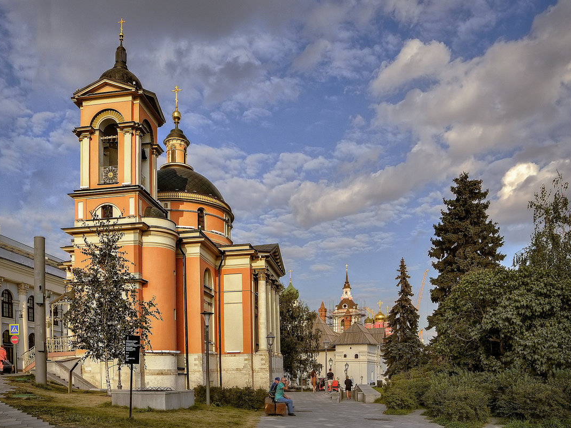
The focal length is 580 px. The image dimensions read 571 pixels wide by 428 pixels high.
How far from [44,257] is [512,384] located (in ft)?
58.5

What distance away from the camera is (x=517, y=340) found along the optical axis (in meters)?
22.8

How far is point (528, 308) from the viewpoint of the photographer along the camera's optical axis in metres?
23.0

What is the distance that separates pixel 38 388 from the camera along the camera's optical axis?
71.8 feet

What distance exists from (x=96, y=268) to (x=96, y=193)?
10.2m

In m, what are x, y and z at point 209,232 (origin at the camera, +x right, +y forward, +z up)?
(-5.12, 39.43, -1.23)

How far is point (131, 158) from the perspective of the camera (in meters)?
30.4

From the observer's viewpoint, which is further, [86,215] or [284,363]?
[284,363]

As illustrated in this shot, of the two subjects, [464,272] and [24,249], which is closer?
[464,272]

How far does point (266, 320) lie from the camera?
3901cm

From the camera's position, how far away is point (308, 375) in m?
69.3

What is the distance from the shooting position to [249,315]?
119ft

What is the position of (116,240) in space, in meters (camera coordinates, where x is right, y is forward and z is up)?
(-6.12, 20.99, -0.95)

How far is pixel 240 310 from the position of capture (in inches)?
1439

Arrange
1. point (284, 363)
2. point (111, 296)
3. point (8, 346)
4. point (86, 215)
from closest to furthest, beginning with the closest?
1. point (111, 296)
2. point (86, 215)
3. point (8, 346)
4. point (284, 363)

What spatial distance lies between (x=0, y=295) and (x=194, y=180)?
16.6m

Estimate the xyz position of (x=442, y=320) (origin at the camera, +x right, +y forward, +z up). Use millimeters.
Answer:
(7320, 27408, -4951)

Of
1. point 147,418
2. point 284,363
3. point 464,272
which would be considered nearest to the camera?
point 147,418

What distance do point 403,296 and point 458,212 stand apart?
18.7 meters

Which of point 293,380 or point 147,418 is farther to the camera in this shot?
point 293,380

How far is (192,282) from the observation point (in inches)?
1263

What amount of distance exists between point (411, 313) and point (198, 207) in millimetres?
23898

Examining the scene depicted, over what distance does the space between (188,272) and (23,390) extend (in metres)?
13.0
